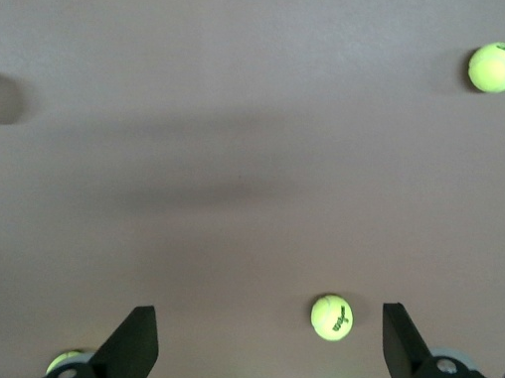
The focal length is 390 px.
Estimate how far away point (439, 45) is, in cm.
55.0
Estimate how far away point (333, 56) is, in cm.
55.3
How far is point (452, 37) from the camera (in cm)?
54.7
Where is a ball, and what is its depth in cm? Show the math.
Position in the image: (495, 68)
Opposite edges: (495, 43), (495, 92)
Span in pixels = 92 - 43 = 49 px
Real span: about 6.6 cm
Depth = focal length * real span / span in pixels = 390 * 6.6 / 49 = 52.5 cm
